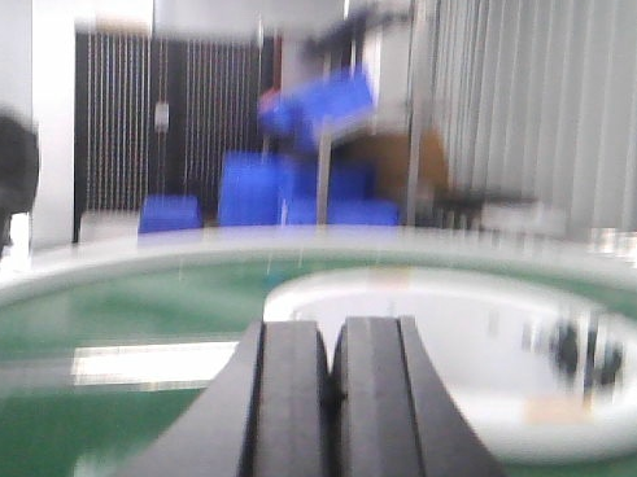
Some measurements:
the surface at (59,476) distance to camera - 575 millimeters
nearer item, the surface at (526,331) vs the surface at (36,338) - the surface at (36,338)
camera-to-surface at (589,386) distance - 982 millimeters
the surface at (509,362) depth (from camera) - 1115 millimeters
